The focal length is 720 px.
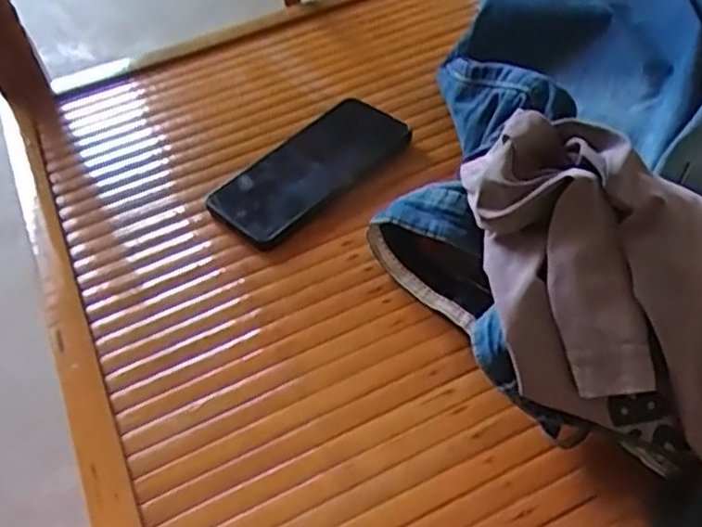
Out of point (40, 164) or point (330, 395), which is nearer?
point (330, 395)

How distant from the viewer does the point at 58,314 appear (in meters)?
0.498

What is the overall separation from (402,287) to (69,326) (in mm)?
231

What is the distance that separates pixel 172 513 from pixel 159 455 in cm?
3.9

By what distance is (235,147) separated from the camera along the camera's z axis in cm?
61.0

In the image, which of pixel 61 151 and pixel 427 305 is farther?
pixel 61 151

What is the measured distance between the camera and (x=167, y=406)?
17.83 inches

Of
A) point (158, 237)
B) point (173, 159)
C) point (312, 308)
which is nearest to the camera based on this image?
point (312, 308)

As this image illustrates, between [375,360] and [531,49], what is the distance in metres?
0.323

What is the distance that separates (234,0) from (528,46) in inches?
38.44

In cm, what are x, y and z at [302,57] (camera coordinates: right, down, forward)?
(-4.7, -20.1, 69.6)

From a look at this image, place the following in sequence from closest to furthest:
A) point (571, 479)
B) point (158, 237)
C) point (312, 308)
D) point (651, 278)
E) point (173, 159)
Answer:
point (651, 278)
point (571, 479)
point (312, 308)
point (158, 237)
point (173, 159)

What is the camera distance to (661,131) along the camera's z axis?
495 millimetres

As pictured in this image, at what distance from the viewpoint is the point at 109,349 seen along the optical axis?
1.602 ft

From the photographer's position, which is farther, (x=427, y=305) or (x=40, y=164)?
(x=40, y=164)

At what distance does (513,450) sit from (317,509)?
11.5 centimetres

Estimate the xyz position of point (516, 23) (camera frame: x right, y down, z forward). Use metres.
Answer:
(0.142, -0.207, 0.616)

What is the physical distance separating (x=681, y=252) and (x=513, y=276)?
0.082 metres

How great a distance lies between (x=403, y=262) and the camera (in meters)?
0.494

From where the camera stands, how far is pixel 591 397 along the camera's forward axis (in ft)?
1.174

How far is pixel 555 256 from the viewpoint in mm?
366

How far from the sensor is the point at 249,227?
533mm

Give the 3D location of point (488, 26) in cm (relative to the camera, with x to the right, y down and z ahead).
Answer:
(11.9, -20.5, 61.8)
